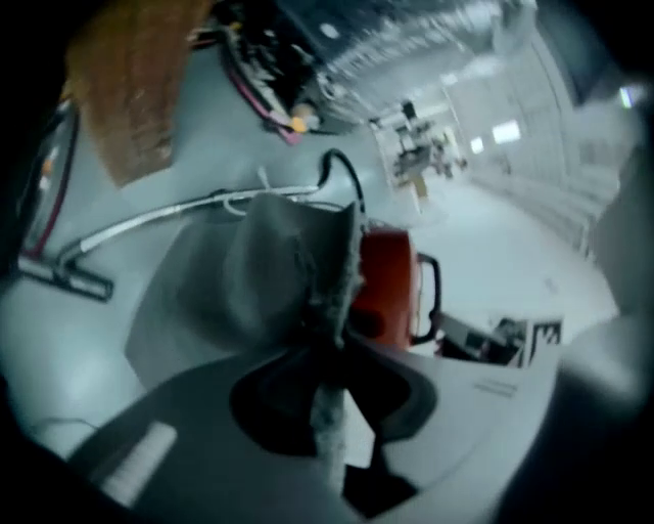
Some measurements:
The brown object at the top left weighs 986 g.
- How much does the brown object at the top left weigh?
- 986 g
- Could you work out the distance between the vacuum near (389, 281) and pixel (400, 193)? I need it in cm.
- around 282.4 cm
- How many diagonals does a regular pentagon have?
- A regular pentagon has five diagonals.
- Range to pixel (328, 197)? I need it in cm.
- around 73.2 cm
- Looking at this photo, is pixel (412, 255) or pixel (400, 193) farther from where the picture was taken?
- pixel (400, 193)
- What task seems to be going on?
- The gripper seems to be handling a grey, floppy-looking item, though the exact task is unclear.
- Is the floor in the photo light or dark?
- The floor is light.
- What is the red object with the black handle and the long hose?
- A vacuum cleaner
